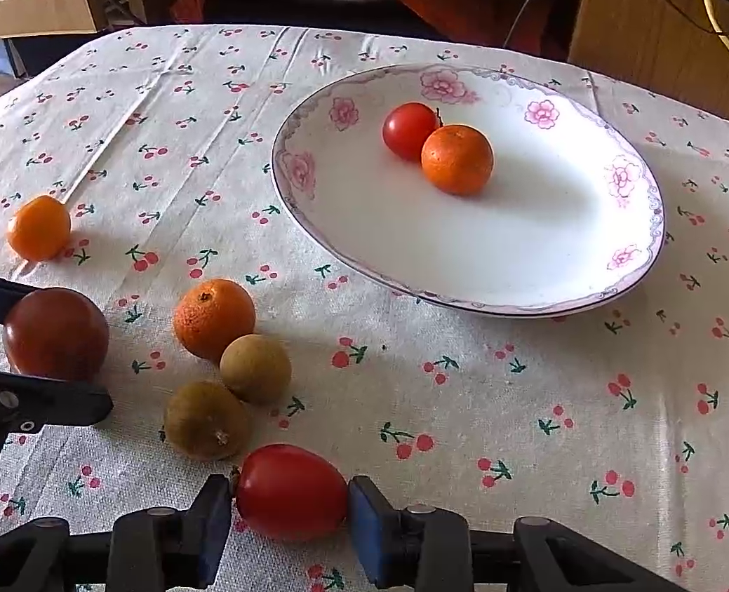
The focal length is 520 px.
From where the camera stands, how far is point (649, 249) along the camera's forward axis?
19.4cm

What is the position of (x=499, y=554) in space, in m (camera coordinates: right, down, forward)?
(0.026, 0.046, 0.085)

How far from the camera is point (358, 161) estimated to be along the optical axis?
261 mm

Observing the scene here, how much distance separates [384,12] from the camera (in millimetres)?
448

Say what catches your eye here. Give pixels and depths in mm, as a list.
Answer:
- plate (635, 261): 193 mm
- red tomato (292, 491): 127 mm

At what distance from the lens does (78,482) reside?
160 mm

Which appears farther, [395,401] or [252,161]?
[252,161]

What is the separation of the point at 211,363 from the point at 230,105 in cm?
18.7

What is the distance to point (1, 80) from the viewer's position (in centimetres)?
67.7

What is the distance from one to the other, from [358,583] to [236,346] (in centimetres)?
9.0

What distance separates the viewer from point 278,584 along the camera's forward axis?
0.144m

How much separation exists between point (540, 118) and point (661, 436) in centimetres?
18.2

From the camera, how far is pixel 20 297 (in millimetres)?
169

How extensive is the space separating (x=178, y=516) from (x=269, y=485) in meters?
0.038

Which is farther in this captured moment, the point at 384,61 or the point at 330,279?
the point at 384,61

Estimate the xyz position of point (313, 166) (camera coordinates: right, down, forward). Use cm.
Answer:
(-2.3, -6.2, 24.3)

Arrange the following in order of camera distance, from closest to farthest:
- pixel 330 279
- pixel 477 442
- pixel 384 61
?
pixel 477 442, pixel 330 279, pixel 384 61

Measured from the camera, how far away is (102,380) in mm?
187
